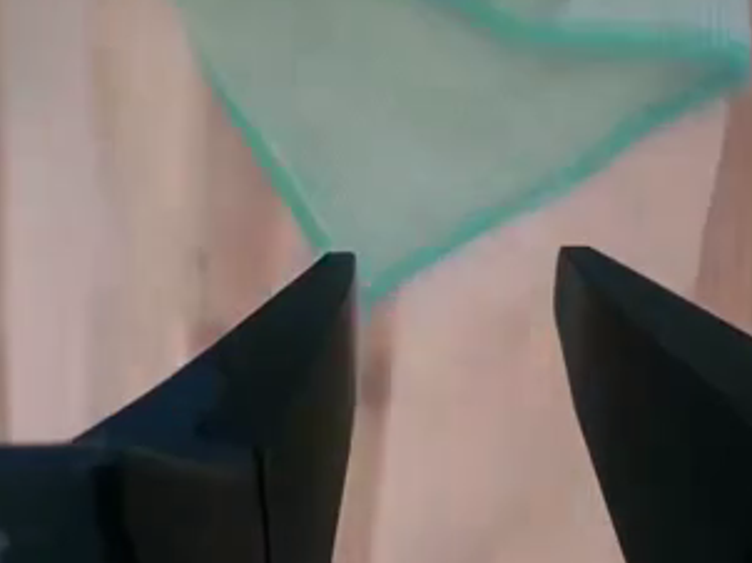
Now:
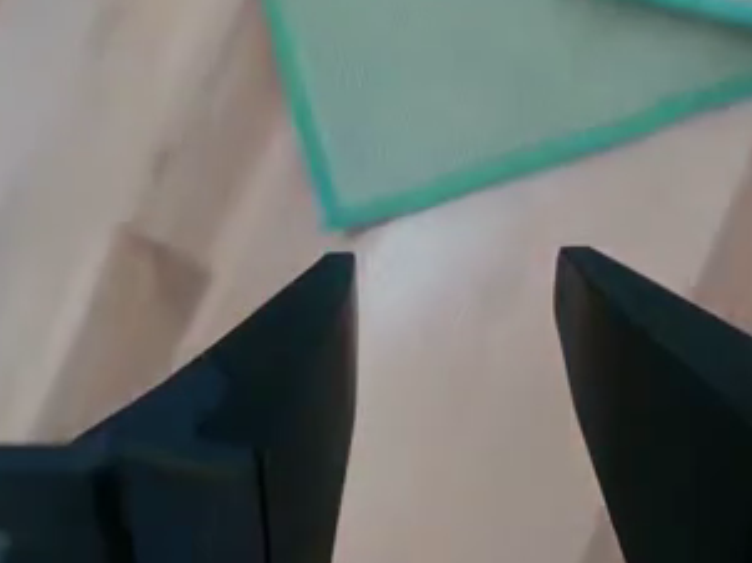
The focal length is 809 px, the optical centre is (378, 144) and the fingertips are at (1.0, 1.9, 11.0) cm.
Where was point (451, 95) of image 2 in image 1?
[420, 160]
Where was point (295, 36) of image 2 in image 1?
[264, 130]
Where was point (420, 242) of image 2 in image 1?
[431, 295]
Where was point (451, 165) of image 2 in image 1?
[439, 224]
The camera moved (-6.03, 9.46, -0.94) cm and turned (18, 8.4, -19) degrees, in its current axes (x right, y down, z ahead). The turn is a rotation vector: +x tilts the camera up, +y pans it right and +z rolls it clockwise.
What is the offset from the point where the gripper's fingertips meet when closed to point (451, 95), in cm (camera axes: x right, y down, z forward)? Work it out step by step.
Match in image 1: (420, 160)
Lens distortion: small
Corrected for the turn = (420, 160) rotated by (-18, -8.4, 19) degrees = (249, 414)
Disparity in y = 414 - 95 = 319 px
Pixels from centre = 414 - 144 = 270 px
Depth = (focal length * move down - pixels from centre * move ahead) / disparity = (809 * 9.46 - 270 * (-0.94)) / 319 = (7653.14 - (-253.8)) / 319 = 7906.94 / 319 = 24.8 cm
Right of the camera = (x - centre x) * depth / focal length = (451 - 378) * 24.8 / 809 = 2.2 cm
Down from the camera = (y - centre y) * depth / focal length = (95 - 144) * 24.8 / 809 = -1.5 cm
From the fingertips = (right, down, depth) - fingertips = (2.2, -1.5, 24.8) - (1.0, 1.9, 11.0) = (1.2, -3.4, 13.8) cm
Is that point where the fingertips would close? no
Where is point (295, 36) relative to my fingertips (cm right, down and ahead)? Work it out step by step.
Match in image 1: (264, 130)
Lens distortion: small
Corrected for the turn = (264, 130) rotated by (-18, -8.4, 19) degrees = (102, 330)
Disparity in y = 330 - 36 = 294 px
Pixels from centre = 330 - 144 = 186 px
Depth = (focal length * move down - pixels from centre * move ahead) / disparity = (809 * 9.46 - 186 * (-0.94)) / 294 = (7653.14 - (-174.84)) / 294 = 7827.98 / 294 = 26.6 cm
Right of the camera = (x - centre x) * depth / focal length = (295 - 378) * 26.6 / 809 = -2.7 cm
Down from the camera = (y - centre y) * depth / focal length = (36 - 144) * 26.6 / 809 = -3.6 cm
From the fingertips = (right, down, depth) - fingertips = (-2.7, -3.6, 26.6) - (1.0, 1.9, 11.0) = (-3.7, -5.5, 15.6) cm
Is that point where the fingertips would close? no
